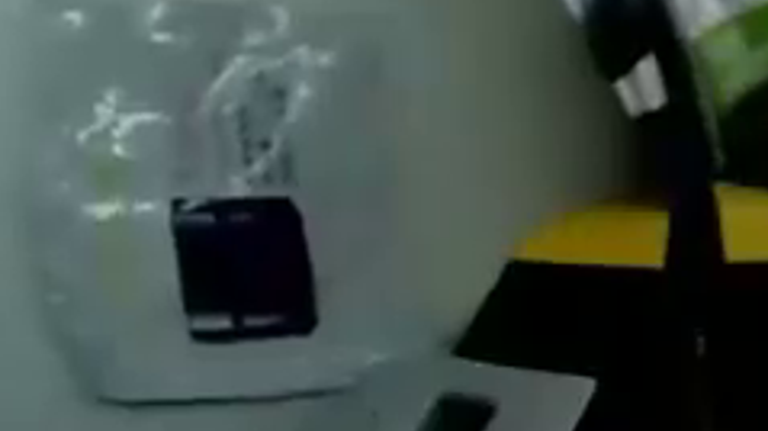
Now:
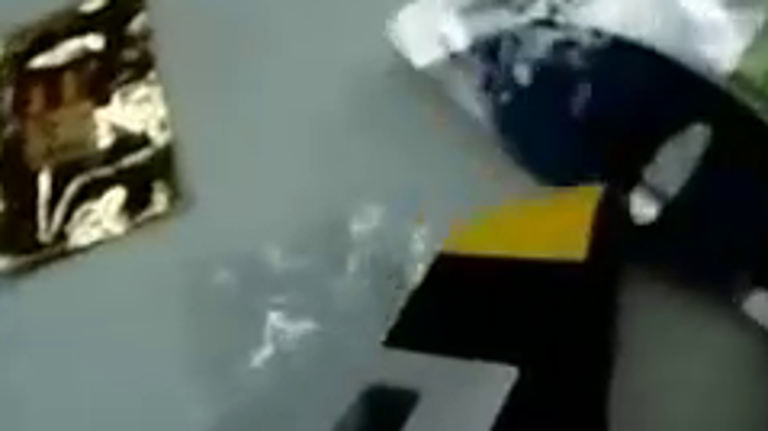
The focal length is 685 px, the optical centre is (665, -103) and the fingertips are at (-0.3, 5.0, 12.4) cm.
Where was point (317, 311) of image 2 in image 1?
[169, 102]
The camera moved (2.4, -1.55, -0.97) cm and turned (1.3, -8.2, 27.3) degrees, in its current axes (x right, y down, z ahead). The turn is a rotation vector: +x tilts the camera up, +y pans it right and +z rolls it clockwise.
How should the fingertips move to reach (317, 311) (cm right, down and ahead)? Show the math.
Match in image 1: (169, 102)
Lens distortion: too large to triangulate
Estimated depth ≈ 10.0 cm
Right of the camera ≈ -6.6 cm
Down from the camera ≈ 7.8 cm
From the fingertips = (right, down, depth) - fingertips = (-6.6, 7.8, 10.0) - (-0.3, 5.0, 12.4) = (-6.3, 2.8, -2.4) cm
Between the fingers? no
